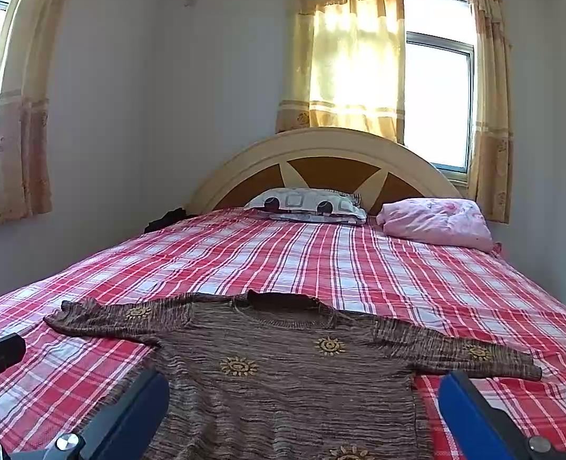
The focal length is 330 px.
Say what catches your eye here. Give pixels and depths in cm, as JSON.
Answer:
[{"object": "pink pillow", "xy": [437, 225], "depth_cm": 141.6}, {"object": "patterned pillow", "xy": [308, 204], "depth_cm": 169.8}]

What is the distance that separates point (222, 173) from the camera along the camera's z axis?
213.0 cm

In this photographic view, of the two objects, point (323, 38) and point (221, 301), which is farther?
point (323, 38)

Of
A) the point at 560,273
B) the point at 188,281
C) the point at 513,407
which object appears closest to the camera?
the point at 513,407

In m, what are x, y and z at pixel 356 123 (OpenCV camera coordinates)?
(0.450, -0.688, 1.935)

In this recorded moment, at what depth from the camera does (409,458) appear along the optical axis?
0.246 meters

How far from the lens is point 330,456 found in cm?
26.5

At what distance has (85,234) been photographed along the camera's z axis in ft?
5.757

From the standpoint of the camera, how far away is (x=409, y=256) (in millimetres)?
1141

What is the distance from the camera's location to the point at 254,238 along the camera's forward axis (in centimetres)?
126.1

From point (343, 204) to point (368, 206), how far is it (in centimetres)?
33.8

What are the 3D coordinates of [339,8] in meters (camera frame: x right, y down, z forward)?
(0.338, -1.517, 1.783)

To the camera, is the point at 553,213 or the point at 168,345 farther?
the point at 553,213

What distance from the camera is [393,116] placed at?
186.4 centimetres

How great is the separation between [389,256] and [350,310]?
0.517 metres

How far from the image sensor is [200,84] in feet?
6.924

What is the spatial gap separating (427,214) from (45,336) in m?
1.576

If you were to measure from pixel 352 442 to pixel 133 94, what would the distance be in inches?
98.38
